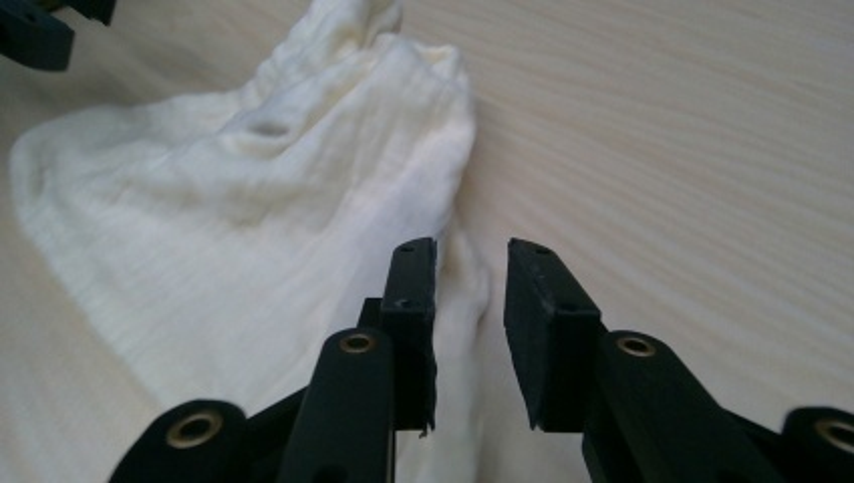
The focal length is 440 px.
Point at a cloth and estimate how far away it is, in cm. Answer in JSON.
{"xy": [218, 206], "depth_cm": 18.7}
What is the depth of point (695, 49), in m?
0.257
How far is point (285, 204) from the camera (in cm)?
18.4
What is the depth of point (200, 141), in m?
0.191
